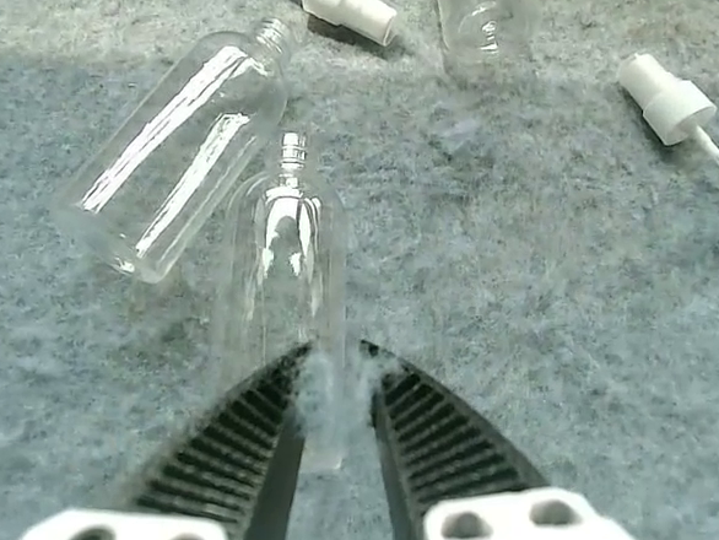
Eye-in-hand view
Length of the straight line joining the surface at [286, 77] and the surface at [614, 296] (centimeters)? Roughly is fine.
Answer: 16 centimeters
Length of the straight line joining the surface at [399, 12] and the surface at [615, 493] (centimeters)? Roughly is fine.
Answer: 22 centimeters
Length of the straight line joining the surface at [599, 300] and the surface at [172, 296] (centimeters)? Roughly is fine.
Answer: 16 centimeters
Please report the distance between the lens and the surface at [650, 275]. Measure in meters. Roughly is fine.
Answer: 0.22 meters
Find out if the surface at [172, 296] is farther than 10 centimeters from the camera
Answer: yep
